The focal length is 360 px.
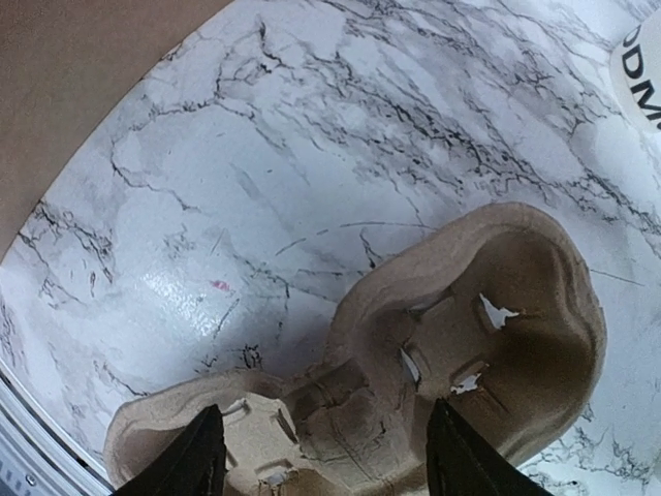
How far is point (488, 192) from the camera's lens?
150mm

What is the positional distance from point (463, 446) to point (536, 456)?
0.15 meters

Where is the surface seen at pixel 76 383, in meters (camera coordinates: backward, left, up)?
(-0.155, 0.136, -0.077)

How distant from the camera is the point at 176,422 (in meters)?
0.11

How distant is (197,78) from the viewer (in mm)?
148

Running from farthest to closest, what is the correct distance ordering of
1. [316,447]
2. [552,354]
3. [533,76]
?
[533,76] → [552,354] → [316,447]

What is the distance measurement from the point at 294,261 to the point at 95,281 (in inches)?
4.01

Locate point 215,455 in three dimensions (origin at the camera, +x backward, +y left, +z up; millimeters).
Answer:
(-84, 30, -58)

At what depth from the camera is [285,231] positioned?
0.15 metres

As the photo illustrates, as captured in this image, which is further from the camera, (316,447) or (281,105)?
(281,105)

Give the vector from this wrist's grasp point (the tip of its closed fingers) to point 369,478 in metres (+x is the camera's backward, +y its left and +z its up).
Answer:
(-0.010, -0.015, -0.029)

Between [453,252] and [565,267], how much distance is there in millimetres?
49

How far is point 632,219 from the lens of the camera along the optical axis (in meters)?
0.15

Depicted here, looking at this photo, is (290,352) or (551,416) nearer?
(551,416)

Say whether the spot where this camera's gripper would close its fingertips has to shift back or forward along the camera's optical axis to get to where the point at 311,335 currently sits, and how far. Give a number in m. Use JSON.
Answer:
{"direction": "forward", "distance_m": 0.059}

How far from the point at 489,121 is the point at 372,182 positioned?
65mm

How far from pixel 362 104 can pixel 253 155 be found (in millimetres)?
53

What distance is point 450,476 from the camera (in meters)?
0.07

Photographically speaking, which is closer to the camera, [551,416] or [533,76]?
[551,416]

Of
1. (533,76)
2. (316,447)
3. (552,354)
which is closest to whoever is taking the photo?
(316,447)

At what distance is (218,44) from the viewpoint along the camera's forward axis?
0.15 metres

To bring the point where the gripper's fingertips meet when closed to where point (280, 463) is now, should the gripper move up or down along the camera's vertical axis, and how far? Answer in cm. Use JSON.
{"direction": "down", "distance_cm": 5.2}

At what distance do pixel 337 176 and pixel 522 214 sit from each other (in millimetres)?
77

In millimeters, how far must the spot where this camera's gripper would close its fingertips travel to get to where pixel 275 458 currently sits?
75

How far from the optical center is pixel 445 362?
147mm

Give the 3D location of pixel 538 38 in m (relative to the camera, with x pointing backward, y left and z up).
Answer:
(-0.146, -0.118, 0.112)

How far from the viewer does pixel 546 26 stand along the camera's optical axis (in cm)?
14.6
